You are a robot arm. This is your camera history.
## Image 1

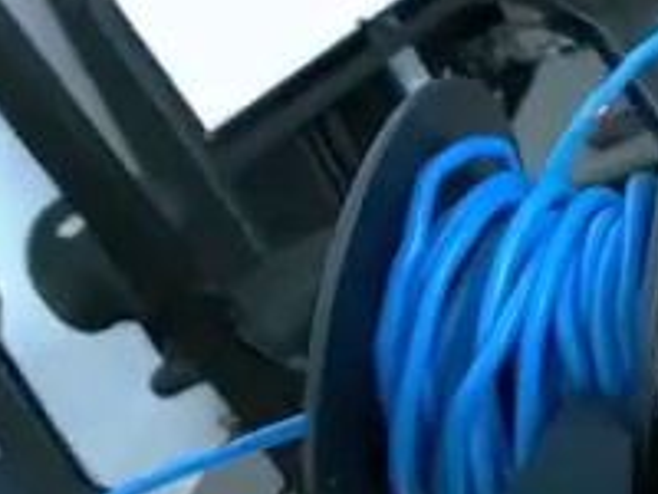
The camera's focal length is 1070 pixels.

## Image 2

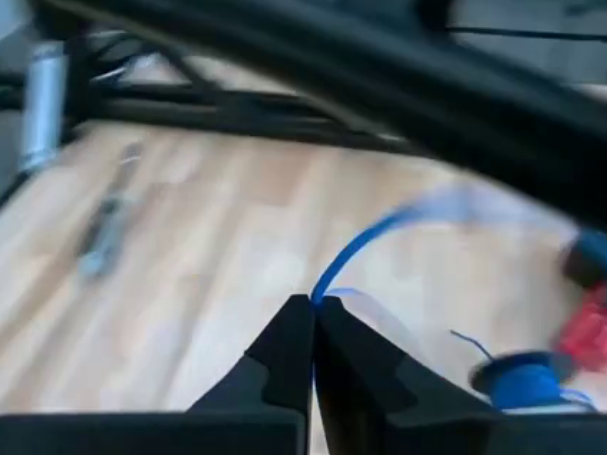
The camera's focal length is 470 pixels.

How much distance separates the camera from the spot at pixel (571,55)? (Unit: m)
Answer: about 2.2 m
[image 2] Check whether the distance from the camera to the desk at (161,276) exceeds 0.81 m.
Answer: no
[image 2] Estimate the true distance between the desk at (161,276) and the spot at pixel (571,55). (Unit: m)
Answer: about 2.4 m
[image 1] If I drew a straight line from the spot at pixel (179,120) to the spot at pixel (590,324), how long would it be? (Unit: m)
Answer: about 2.7 m
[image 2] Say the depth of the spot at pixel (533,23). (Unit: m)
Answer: about 2.4 m
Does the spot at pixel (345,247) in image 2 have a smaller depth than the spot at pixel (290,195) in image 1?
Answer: yes
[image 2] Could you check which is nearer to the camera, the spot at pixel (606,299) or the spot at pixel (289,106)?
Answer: the spot at pixel (606,299)
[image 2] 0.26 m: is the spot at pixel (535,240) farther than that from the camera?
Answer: yes
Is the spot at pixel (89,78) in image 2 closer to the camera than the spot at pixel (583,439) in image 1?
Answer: no
